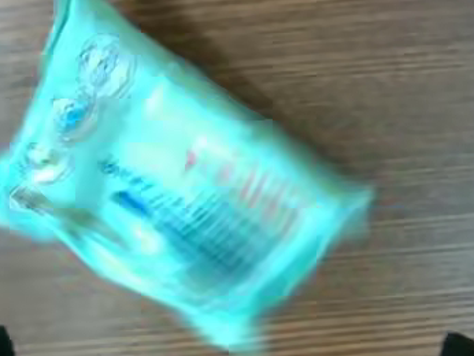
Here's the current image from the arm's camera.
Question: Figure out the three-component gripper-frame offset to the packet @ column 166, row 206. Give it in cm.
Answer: 1.8 left, 1.0 up, 5.0 forward

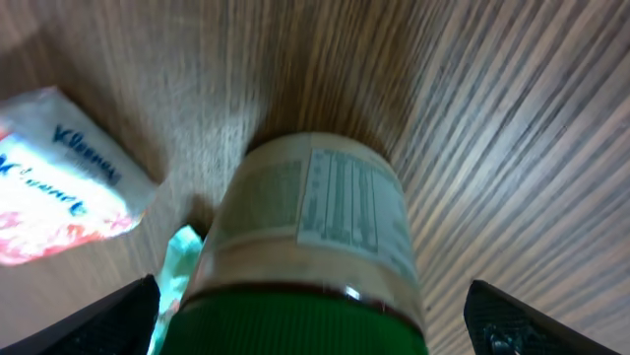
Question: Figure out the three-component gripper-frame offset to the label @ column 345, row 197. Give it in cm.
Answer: 0.9 right, 3.2 up, 0.1 forward

